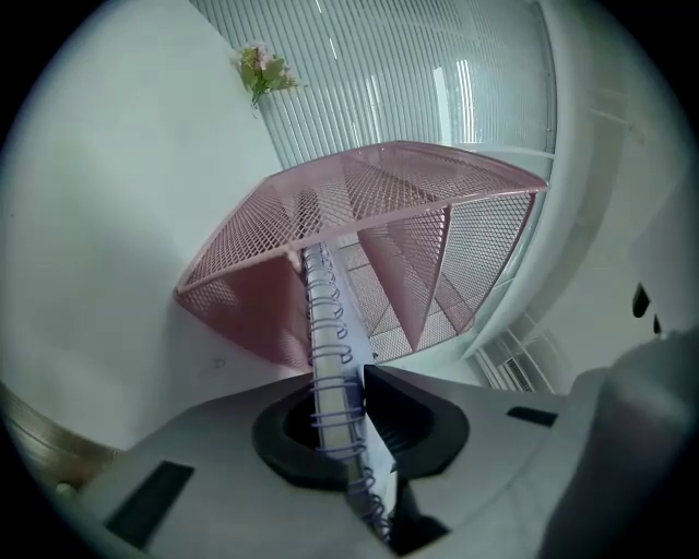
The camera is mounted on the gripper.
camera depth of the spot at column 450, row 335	23.0 centimeters.
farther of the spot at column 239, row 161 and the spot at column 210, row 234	The spot at column 239, row 161.
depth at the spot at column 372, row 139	42.6 centimeters.
